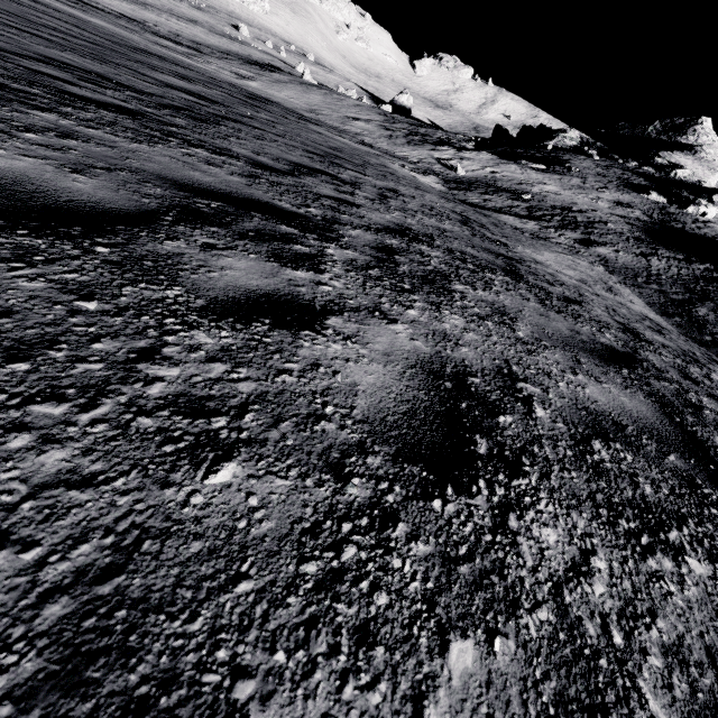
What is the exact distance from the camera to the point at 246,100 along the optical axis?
1370 cm

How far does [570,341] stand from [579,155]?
53795mm

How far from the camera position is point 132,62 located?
10.1m

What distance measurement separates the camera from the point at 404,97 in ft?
225

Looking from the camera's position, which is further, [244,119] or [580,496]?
[244,119]

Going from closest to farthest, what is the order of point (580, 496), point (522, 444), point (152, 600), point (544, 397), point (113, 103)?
1. point (152, 600)
2. point (580, 496)
3. point (522, 444)
4. point (544, 397)
5. point (113, 103)

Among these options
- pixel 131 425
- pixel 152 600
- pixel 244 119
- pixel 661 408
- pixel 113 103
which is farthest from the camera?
pixel 244 119

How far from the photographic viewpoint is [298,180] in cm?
545

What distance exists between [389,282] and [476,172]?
2648cm

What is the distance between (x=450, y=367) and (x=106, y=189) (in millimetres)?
2460

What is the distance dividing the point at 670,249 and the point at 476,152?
1649 centimetres

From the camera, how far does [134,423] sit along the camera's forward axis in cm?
101

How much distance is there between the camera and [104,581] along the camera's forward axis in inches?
27.7

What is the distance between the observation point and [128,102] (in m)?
5.38

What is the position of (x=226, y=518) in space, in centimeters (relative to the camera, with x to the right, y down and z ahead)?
(-33, 40, 89)

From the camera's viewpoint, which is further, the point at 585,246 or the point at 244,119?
the point at 585,246

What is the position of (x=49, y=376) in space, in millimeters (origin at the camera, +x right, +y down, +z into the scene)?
(-889, 50, 1032)

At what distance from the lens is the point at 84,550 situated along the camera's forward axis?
0.73 meters

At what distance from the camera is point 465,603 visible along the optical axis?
947 mm

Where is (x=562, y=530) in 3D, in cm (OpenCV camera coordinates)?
(75, 63, 132)

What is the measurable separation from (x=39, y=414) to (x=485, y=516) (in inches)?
53.2

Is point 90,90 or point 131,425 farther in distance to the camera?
point 90,90

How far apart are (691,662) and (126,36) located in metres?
28.5
